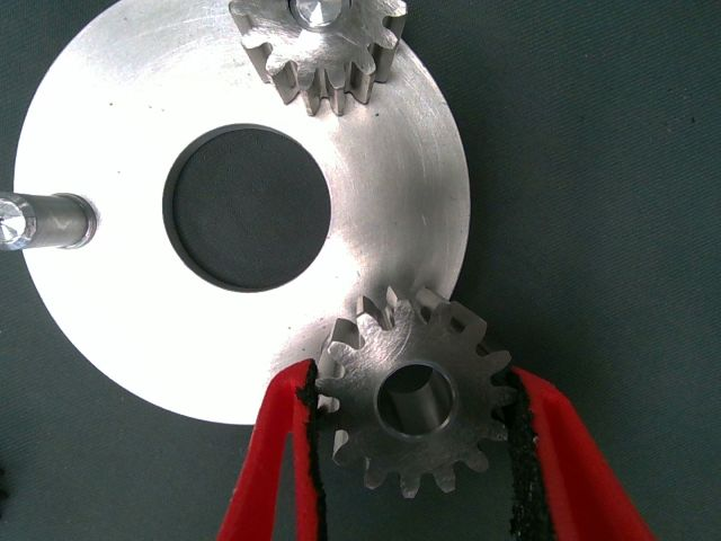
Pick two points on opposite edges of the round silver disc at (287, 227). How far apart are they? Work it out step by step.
Actual span ≈ 13.5 cm
Endpoints: (17, 162), (458, 269)
Span in the image = √((458 − 17)² + (269 − 162)²) = 454 px
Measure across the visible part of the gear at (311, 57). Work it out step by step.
Actual span ≈ 3.5 cm
Endpoints: (249, 57), (393, 57)
Span in the image = 393 − 249 = 144 px
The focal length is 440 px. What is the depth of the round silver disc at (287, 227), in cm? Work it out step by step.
Depth = focal length × actual span / span in the image = 440 × 13.5 / 454 = 13.1 cm
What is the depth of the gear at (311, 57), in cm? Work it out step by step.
Depth = focal length × actual span / span in the image = 440 × 3.5 / 144 = 10.7 cm
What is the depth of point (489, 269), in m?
0.145
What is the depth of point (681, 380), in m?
0.154
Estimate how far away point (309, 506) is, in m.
0.067
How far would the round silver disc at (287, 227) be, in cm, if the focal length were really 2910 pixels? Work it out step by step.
Depth = focal length × actual span / span in the image = 2910 × 13.5 / 454 = 86.5 cm
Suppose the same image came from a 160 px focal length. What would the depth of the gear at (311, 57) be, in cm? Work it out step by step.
Depth = focal length × actual span / span in the image = 160 × 3.5 / 144 = 3.9 cm
